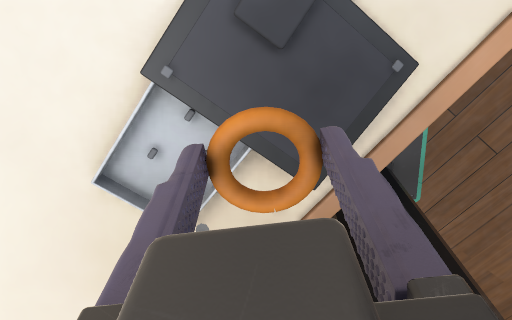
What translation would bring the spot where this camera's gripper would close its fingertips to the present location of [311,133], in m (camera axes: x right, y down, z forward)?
(0.023, -0.007, -0.014)

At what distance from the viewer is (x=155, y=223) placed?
10.8cm

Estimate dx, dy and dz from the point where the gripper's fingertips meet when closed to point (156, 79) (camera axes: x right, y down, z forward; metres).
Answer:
(-0.081, -0.057, 0.082)

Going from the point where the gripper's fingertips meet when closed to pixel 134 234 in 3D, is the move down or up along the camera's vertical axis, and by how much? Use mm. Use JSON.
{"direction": "down", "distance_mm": 30}

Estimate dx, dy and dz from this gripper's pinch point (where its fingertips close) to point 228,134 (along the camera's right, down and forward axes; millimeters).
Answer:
(-17, -7, -16)

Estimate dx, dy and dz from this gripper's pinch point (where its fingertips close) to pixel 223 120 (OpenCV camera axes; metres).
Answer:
(-0.030, -0.027, 0.098)

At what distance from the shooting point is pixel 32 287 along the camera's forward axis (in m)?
0.394

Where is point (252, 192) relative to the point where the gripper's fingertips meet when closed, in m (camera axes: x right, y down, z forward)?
(-0.006, 0.023, 0.004)

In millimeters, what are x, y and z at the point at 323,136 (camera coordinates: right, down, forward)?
(32, -11, 153)

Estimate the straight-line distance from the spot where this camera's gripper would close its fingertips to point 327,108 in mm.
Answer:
123

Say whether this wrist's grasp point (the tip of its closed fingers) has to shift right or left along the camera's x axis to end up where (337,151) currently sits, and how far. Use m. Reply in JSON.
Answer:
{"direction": "right", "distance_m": 0.031}

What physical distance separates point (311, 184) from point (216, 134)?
0.054 meters

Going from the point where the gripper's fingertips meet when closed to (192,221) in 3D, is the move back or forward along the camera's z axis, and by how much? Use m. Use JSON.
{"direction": "back", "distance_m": 0.040}

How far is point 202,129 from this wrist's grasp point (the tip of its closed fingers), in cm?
14.0

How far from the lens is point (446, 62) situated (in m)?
0.271

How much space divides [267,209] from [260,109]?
54 millimetres

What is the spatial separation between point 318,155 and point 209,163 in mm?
54

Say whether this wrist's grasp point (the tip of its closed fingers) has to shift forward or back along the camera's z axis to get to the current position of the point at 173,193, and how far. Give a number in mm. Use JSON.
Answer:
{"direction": "back", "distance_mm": 44}

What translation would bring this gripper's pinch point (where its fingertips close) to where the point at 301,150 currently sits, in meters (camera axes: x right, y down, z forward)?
(0.019, 0.001, -0.010)

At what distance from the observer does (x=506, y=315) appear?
1.593 metres
